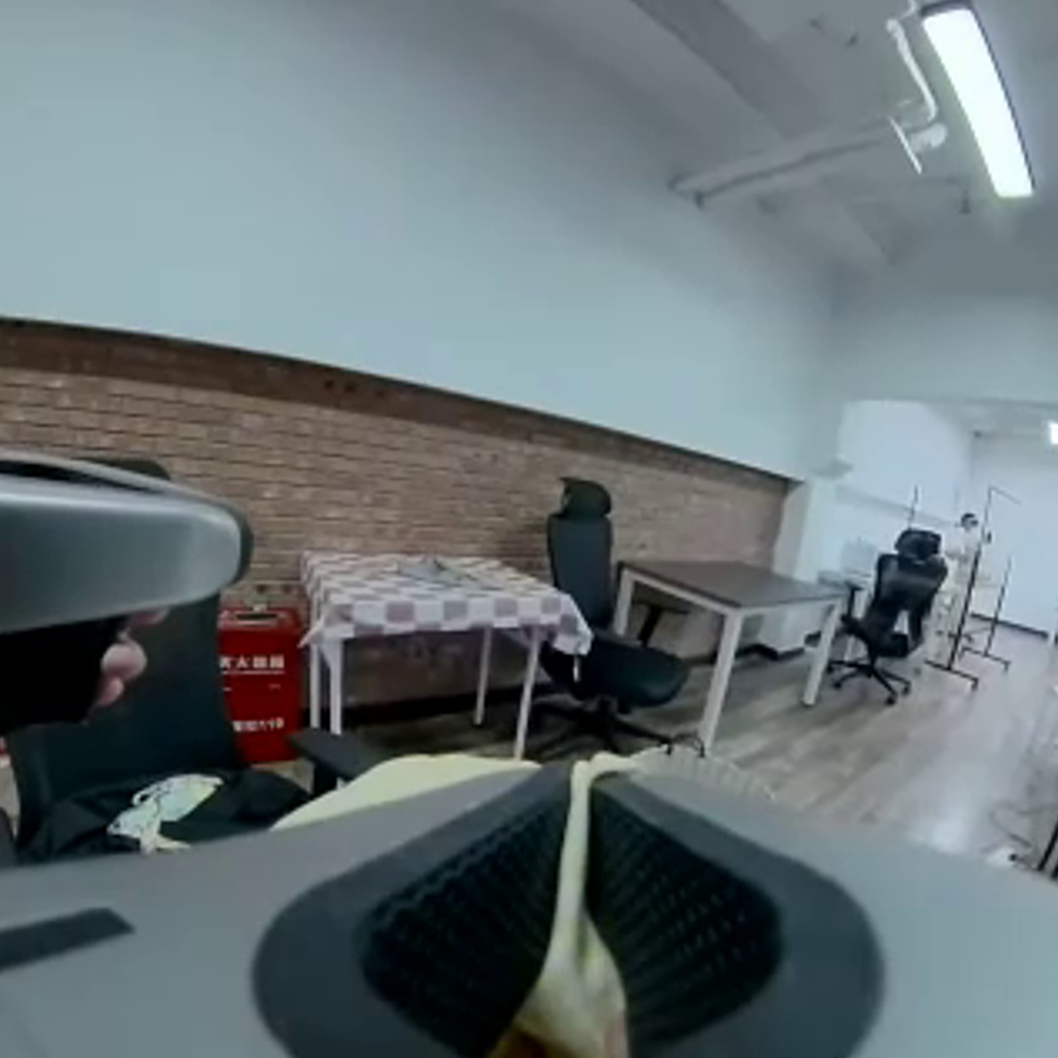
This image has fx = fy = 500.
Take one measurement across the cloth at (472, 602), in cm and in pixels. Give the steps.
Actual size ~ 85.9 cm
Edges: (310, 594), (577, 608)
Size in the image = sqrt((577 - 310)**2 + (608 - 594)**2) = 267 px
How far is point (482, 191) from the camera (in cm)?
169.6
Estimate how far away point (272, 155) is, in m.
1.225
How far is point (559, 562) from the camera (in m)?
1.956
